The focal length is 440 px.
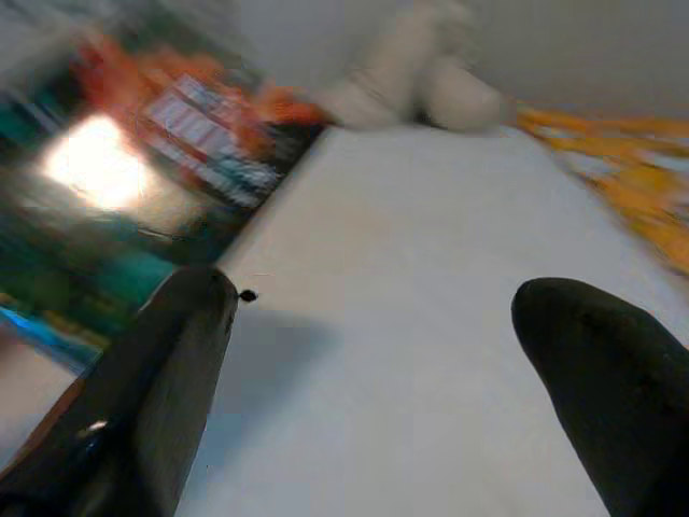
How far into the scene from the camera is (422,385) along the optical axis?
355 mm

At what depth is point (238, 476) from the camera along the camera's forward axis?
28.3 cm

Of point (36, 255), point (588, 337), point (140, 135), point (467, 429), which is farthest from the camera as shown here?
point (467, 429)

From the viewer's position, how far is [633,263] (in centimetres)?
54.9

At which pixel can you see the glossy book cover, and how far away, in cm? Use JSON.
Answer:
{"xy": [120, 205], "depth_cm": 22.1}

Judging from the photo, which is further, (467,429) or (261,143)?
(467,429)

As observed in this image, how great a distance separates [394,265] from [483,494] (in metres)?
0.288

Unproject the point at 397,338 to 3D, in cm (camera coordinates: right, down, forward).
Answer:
(4.9, 7.7, 40.3)

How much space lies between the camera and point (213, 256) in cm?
22.7

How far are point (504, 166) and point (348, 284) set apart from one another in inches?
22.17

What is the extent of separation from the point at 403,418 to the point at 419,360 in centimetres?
6.6

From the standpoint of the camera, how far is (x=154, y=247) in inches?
8.59

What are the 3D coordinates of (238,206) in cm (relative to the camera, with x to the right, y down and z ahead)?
(-5.9, -2.7, 24.3)

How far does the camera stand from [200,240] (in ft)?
0.749

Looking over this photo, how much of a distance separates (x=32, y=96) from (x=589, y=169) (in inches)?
35.65

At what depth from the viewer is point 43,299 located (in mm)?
192

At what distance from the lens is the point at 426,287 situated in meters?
0.486

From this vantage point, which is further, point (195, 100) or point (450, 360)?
point (450, 360)
